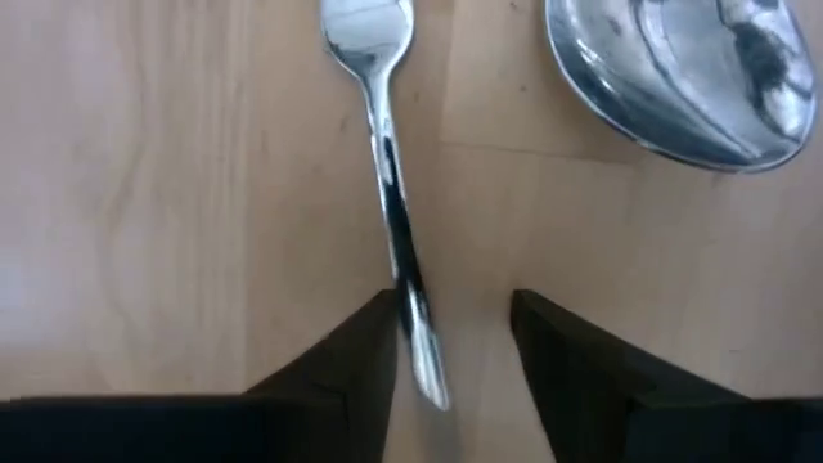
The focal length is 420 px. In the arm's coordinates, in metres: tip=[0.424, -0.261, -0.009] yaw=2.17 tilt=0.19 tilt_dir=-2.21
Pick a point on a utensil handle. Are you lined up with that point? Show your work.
Utensil handle: pixel (416, 315)
Going straight down, the gripper lands at: (453, 304)
Offset right in the image ~ -0.009 m
Offset up in the image ~ 0.001 m
Image right, in the arm's axes = (cos(yaw), sin(yaw)) = (cos(2.17), sin(2.17)) = (-0.564, 0.826)
Image up, in the arm's axes = (-sin(yaw), cos(yaw)) = (-0.826, -0.564)
Move = offset right * image right + offset up * image up = -0.009 * (-0.564, 0.826) + 0.001 * (-0.826, -0.564) = (0.004, -0.008) m
Target = tip + move = (0.424, -0.261) + (0.004, -0.008) = (0.428, -0.269) m
Length of the move = sqrt(0.004**2 + (-0.008)**2) = 0.009 m
Lined up (within 0.02 m)? 0.009 < 0.02, so yes
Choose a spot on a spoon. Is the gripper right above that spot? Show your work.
Spoon: pixel (689, 70)
Going straight down, the gripper lands at: (453, 304)
Offset right in the image ~ 0.038 m
Offset up in the image ~ 0.053 m
Image right, in the arm's axes = (cos(yaw), sin(yaw)) = (cos(2.17), sin(2.17)) = (-0.564, 0.826)
Image up, in the arm's axes = (-sin(yaw), cos(yaw)) = (-0.826, -0.564)
Move = offset right * image right + offset up * image up = 0.038 * (-0.564, 0.826) + 0.053 * (-0.826, -0.564) = (-0.065, 0.001) m
Target = tip + move = (0.424, -0.261) + (-0.065, 0.001) = (0.359, -0.260) m
Length of the move = sqrt((-0.065)**2 + 0.001**2) = 0.065 m
Lined up (within 0.02 m)? 0.065 >= 0.02, so no
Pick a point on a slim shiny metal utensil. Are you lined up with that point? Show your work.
Slim shiny metal utensil: pixel (367, 25)
Going straight down, the gripper lands at: (453, 304)
Offset right in the image ~ -0.020 m
Offset up in the image ~ 0.065 m
Image right, in the arm's axes = (cos(yaw), sin(yaw)) = (cos(2.17), sin(2.17)) = (-0.564, 0.826)
Image up, in the arm's axes = (-sin(yaw), cos(yaw)) = (-0.826, -0.564)
Move = offset right * image right + offset up * image up = -0.020 * (-0.564, 0.826) + 0.065 * (-0.826, -0.564) = (-0.042, -0.053) m
Target = tip + move = (0.424, -0.261) + (-0.042, -0.053) = (0.382, -0.314) m
Length of the move = sqrt((-0.042)**2 + (-0.053)**2) = 0.068 m
Lined up (within 0.02 m)? 0.068 >= 0.02, so no
